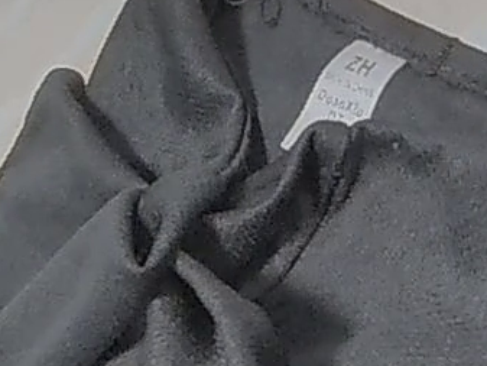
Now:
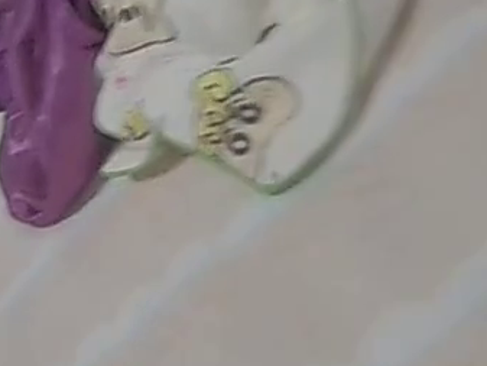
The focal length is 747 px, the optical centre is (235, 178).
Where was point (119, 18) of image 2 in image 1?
out of view
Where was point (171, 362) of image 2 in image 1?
out of view
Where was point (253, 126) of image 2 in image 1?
out of view
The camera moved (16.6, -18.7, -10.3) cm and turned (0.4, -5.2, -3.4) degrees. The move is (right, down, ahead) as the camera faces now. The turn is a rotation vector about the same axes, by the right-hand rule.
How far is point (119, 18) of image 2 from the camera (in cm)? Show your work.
Match in image 1: out of view, so can't triangulate
Depth by eye ≈ 28.6 cm
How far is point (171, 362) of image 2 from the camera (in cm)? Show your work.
Match in image 1: out of view, so can't triangulate
Depth by eye ≈ 24.4 cm
